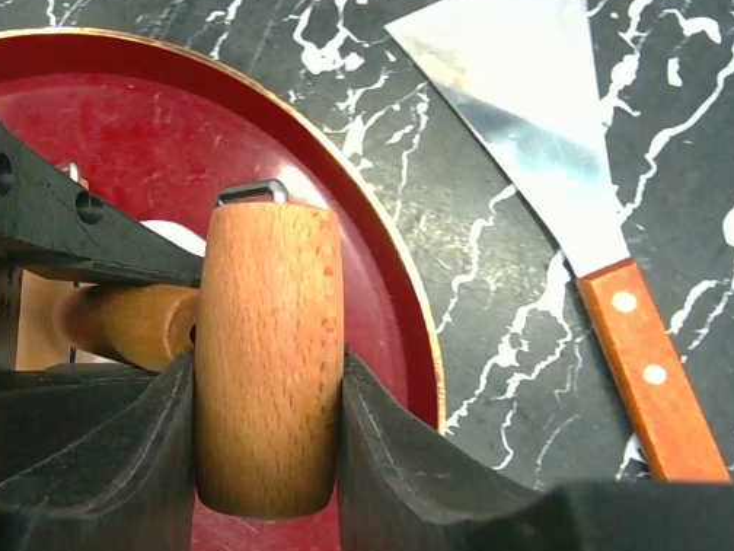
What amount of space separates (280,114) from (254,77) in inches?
1.22

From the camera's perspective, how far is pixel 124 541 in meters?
0.064

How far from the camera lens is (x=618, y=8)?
273mm

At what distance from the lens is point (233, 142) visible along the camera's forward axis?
0.258 m

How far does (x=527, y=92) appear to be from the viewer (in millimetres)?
269

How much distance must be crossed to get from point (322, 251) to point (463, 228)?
156mm

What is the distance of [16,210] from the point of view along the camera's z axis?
0.118m

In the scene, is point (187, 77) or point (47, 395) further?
point (187, 77)

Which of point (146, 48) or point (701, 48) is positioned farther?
point (701, 48)

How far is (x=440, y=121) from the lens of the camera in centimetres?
26.8

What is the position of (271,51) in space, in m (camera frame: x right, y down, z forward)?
(-0.040, -0.093, 0.261)

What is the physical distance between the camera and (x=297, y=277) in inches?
4.65

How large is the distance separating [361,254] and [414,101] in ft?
0.219

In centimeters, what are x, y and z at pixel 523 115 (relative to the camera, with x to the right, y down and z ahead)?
(6.2, -6.5, 26.9)

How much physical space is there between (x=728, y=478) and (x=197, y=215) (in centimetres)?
23.4

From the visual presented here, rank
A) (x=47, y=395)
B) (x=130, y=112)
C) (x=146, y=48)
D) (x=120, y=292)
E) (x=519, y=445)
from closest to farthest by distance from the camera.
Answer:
(x=47, y=395) → (x=120, y=292) → (x=146, y=48) → (x=130, y=112) → (x=519, y=445)

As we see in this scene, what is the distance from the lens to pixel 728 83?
0.277m
